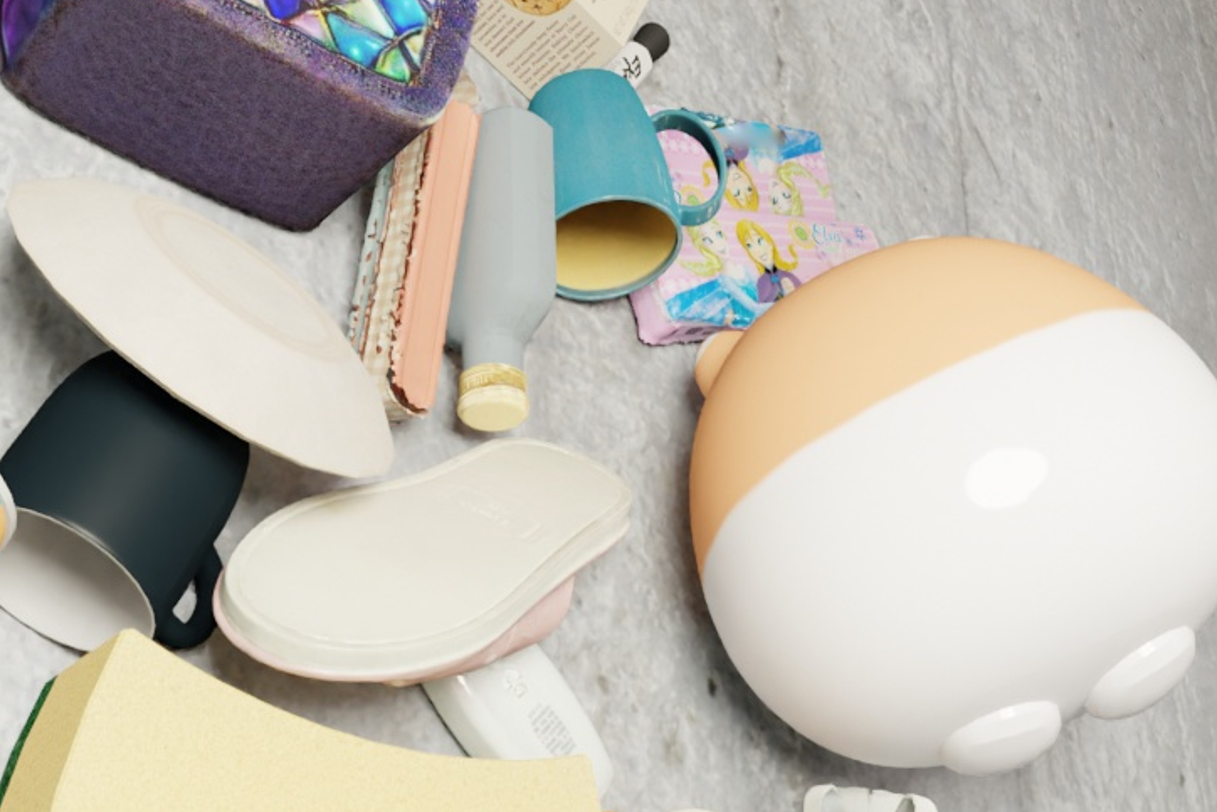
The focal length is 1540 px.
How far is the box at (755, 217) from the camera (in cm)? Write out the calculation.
Edge pixels: (816, 134), (644, 342)
True size ~ 16.7 cm
Size in the image = sqrt((816 - 644)**2 + (342 - 134)**2) = 270 px
Distance from the camera = focal length * true size / size in the image = 1540 * 16.7 / 270 = 95.3 cm
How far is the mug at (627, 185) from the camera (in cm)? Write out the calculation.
Edge pixels: (600, 68), (600, 301)
True size ~ 12.7 cm
Size in the image = 301 - 68 = 233 px
Distance from the camera = focal length * true size / size in the image = 1540 * 12.7 / 233 = 83.9 cm
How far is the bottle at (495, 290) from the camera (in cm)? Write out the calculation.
Edge pixels: (530, 111), (483, 434)
True size ~ 16.4 cm
Size in the image = sqrt((530 - 483)**2 + (434 - 111)**2) = 326 px
Distance from the camera = focal length * true size / size in the image = 1540 * 16.4 / 326 = 77.5 cm
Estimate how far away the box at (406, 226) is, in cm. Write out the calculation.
Edge pixels: (462, 74), (406, 420)
True size ~ 17.0 cm
Size in the image = sqrt((462 - 406)**2 + (420 - 74)**2) = 351 px
Distance from the camera = focal length * true size / size in the image = 1540 * 17.0 / 351 = 74.6 cm
